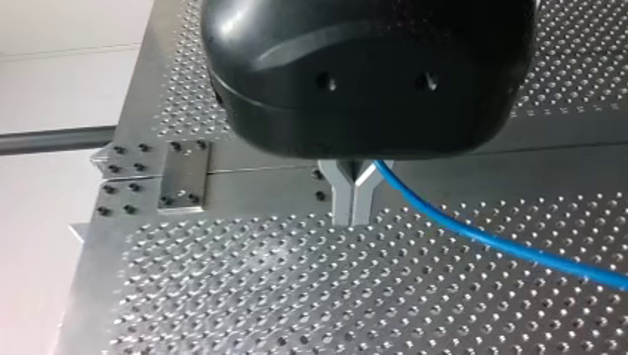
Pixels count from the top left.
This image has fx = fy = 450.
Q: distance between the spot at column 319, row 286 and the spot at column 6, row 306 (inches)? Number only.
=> 48.0
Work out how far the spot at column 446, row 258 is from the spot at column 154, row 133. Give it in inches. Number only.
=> 14.9
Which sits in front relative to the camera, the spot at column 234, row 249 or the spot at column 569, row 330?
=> spot at column 569, row 330
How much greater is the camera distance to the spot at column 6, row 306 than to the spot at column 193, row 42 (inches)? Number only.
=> 23.0
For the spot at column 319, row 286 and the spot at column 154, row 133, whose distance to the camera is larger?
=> spot at column 154, row 133
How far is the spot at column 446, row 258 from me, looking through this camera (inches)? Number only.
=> 17.3
